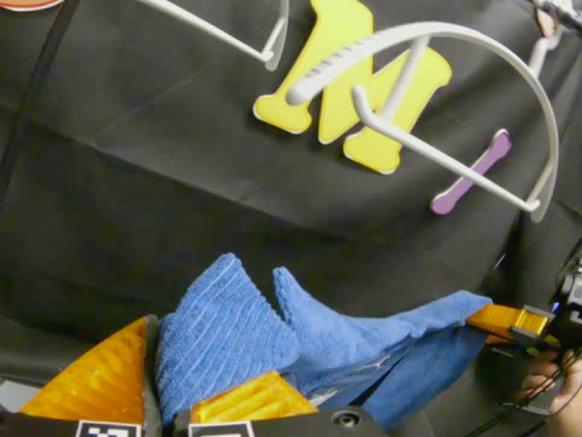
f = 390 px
Q1. camera to pixel (5, 104) distance pls
A1. The camera is 438 mm from pixel (5, 104).

Q2. camera to the blue cloth seen at (234, 326) distance pls
A2. The camera is 125 mm from the blue cloth seen at (234, 326).

Q3. camera to pixel (209, 333) distance pls
A3. The camera is 118 mm from pixel (209, 333).

Q4. camera to pixel (381, 65) distance pls
A4. The camera is 598 mm from pixel (381, 65).

Q5. camera to pixel (198, 147) distance pls
A5. The camera is 582 mm from pixel (198, 147).

Q6. camera to pixel (236, 252) distance pls
A6. The camera is 726 mm from pixel (236, 252).

